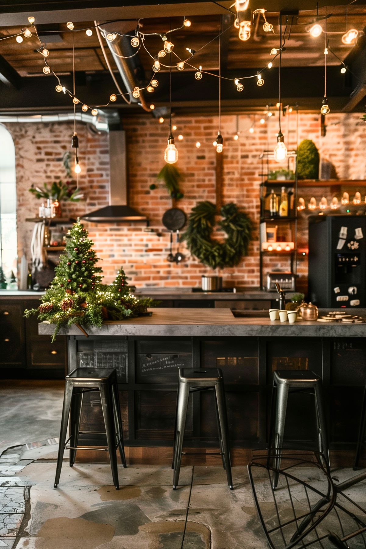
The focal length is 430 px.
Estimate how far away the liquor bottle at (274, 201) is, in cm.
574.2
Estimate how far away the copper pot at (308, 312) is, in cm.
323.6
